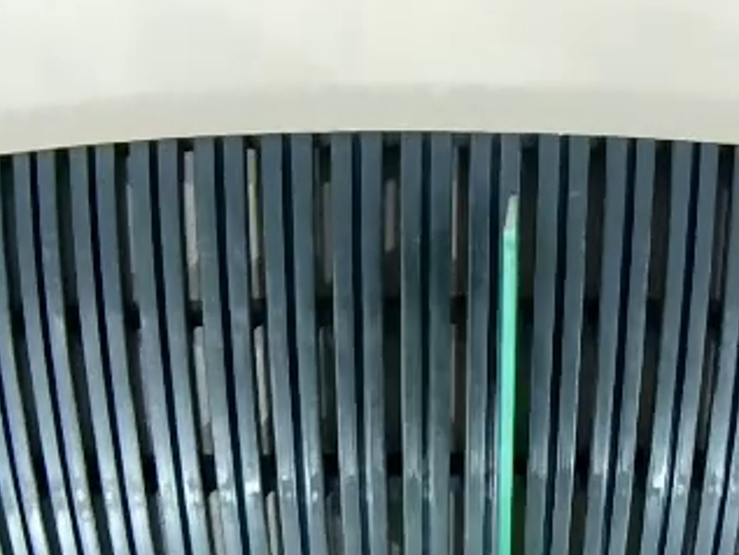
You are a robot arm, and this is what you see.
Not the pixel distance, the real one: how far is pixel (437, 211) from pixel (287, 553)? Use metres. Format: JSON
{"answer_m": 0.10}
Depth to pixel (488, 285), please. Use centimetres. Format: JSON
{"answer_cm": 19}
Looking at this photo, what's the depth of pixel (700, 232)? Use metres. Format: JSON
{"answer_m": 0.19}
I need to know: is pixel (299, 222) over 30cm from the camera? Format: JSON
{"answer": false}
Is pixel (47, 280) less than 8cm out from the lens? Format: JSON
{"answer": false}
